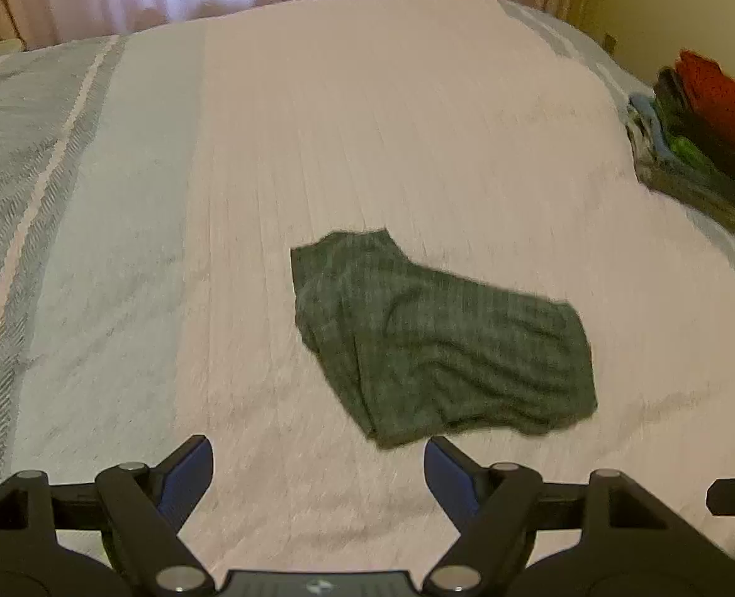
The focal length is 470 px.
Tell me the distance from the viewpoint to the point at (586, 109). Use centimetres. 86.8 centimetres.
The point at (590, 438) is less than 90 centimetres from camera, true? Yes.
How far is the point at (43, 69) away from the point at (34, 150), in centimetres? 41.4 centimetres.
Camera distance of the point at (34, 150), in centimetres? 68.4 centimetres.
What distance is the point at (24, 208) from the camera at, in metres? 0.607 metres.
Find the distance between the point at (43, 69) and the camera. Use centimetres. 88.0 centimetres.
